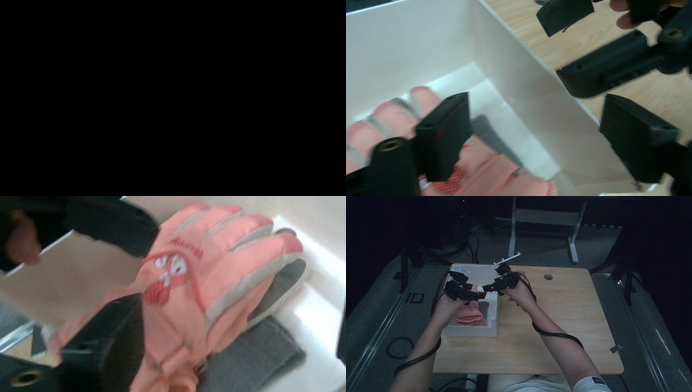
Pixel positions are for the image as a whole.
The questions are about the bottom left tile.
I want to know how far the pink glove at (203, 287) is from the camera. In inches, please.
8.7 inches

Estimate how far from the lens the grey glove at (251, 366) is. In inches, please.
10.4 inches

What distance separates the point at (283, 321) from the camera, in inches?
11.4 inches

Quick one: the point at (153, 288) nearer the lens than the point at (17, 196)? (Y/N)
N

